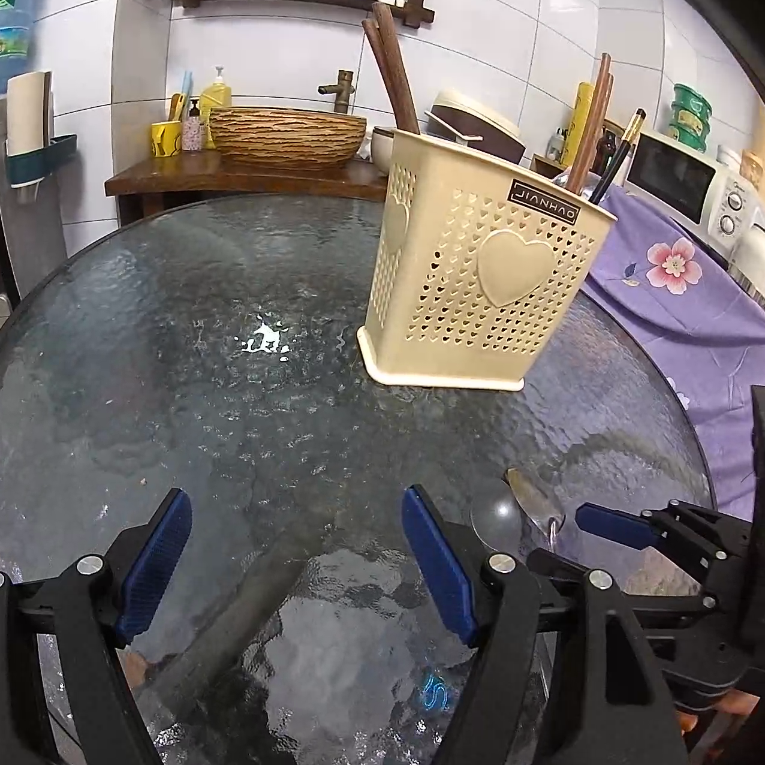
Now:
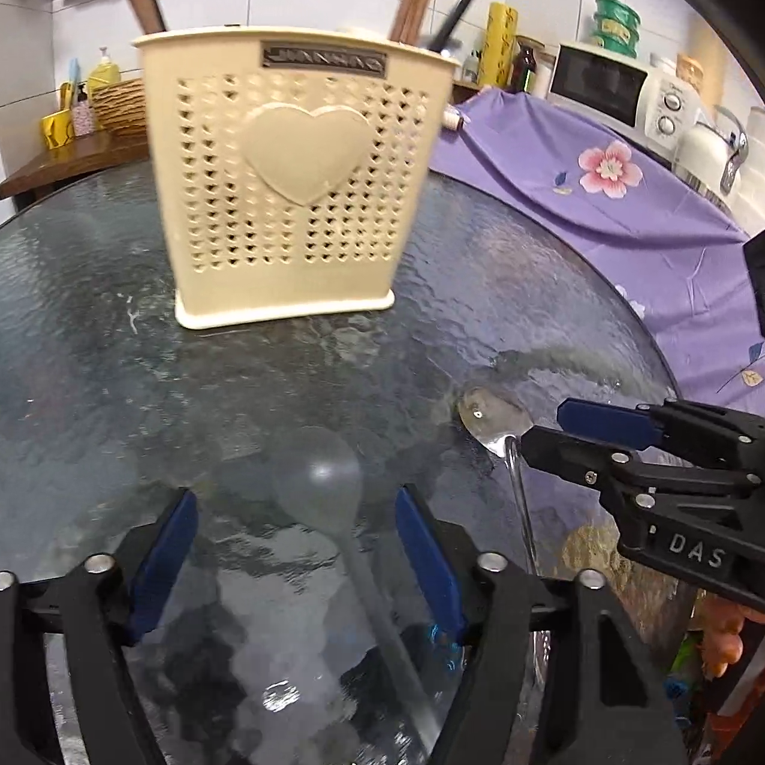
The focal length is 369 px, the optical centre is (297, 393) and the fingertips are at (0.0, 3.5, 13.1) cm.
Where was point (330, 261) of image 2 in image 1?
[496, 350]
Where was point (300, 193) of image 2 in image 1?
[499, 298]
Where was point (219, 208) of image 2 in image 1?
[443, 295]
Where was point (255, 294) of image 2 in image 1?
[437, 365]
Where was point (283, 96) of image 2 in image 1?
[513, 225]
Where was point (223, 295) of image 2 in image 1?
[415, 362]
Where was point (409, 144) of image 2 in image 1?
[572, 275]
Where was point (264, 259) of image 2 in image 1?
[454, 340]
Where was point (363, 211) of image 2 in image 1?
[529, 317]
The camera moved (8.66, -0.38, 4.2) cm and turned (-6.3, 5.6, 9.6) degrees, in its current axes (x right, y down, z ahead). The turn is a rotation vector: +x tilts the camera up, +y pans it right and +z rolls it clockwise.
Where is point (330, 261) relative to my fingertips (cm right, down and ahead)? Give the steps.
Match in image 1: (496, 350)
Lens distortion: too large to triangulate
Depth ≈ 18.8 cm
Right of the camera ≈ 1.8 cm
Down from the camera ≈ -7.1 cm
Offset = (right, down, depth) - fingertips = (1.8, -7.1, 18.8) - (0.0, 3.5, 13.1) = (1.8, -10.6, 5.7) cm
Between the fingers? no
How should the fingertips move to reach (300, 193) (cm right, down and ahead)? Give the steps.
Match in image 1: (499, 298)
Lens distortion: too large to triangulate
Depth ≈ 15.1 cm
Right of the camera ≈ 0.1 cm
Down from the camera ≈ -9.2 cm
Offset = (right, down, depth) - fingertips = (0.1, -9.2, 15.1) - (0.0, 3.5, 13.1) = (0.1, -12.7, 2.0) cm
Between the fingers? no
